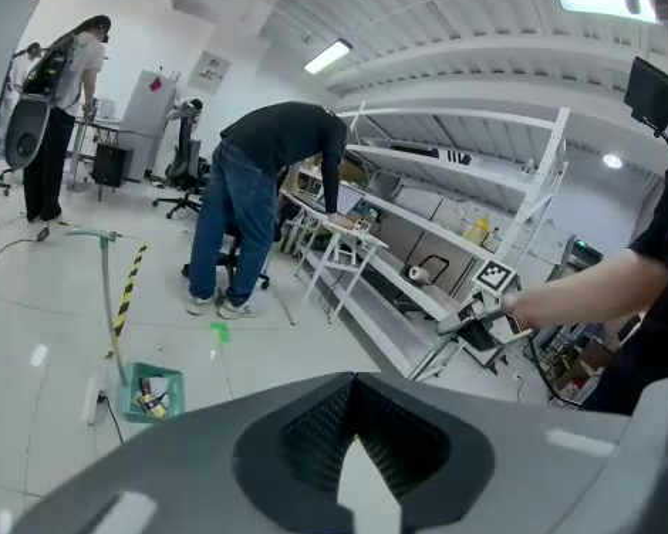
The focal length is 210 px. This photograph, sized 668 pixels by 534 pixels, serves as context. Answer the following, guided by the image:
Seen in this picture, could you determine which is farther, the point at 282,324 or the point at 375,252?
the point at 375,252

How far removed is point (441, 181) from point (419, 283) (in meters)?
0.96

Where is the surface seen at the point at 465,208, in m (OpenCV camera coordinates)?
(1.835, -0.845, 2.653)

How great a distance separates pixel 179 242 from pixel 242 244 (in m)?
1.10

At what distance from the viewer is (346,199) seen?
1600mm

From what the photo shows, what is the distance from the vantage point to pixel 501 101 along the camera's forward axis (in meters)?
1.40

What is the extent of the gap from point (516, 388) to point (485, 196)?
233.6cm

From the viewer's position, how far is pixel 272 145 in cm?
89.4

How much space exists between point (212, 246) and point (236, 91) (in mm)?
3384

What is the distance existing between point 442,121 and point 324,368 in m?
2.08

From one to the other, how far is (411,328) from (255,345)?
127.9cm

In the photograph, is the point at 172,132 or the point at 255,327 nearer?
the point at 255,327

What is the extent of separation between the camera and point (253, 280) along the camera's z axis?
120.5cm

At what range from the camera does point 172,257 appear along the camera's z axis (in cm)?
149.0

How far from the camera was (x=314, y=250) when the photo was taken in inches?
100.82

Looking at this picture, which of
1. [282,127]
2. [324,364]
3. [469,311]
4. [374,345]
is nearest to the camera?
[469,311]

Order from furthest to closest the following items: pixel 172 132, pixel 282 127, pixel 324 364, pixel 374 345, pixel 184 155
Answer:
pixel 172 132
pixel 184 155
pixel 374 345
pixel 324 364
pixel 282 127

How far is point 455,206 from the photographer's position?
2773 millimetres

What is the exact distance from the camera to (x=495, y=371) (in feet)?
6.67

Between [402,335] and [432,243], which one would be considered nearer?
[402,335]

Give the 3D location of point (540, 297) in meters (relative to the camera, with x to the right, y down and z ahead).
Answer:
(0.357, 0.052, 0.277)

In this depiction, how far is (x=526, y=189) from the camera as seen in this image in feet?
2.74

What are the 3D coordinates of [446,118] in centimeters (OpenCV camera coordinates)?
(88.1, -120.0, 138.6)
